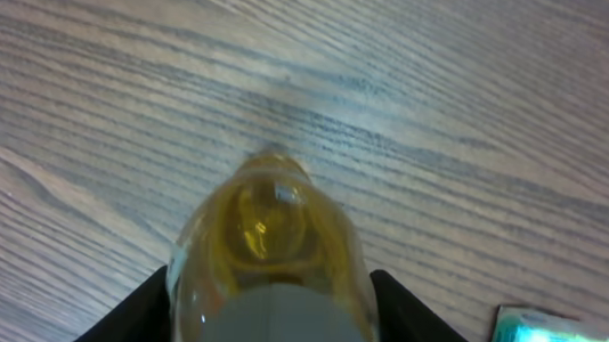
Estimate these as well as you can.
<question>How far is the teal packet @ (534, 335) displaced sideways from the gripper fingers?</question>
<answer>I'd say 12 cm right.</answer>
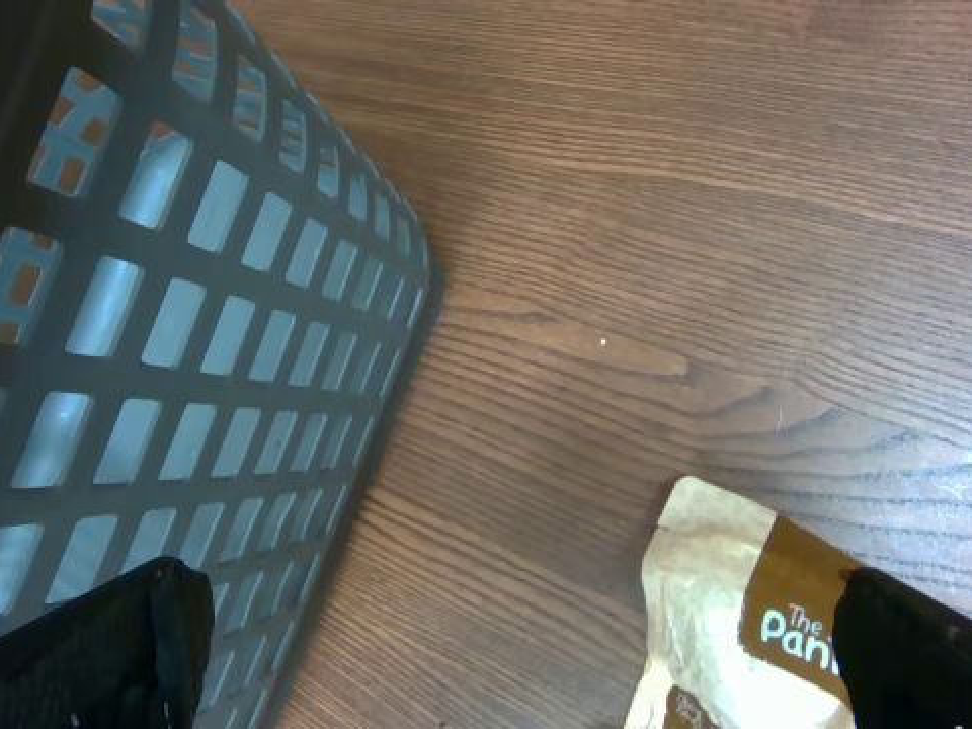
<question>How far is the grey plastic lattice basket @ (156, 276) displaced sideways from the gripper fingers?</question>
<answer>I'd say 10 cm left.</answer>
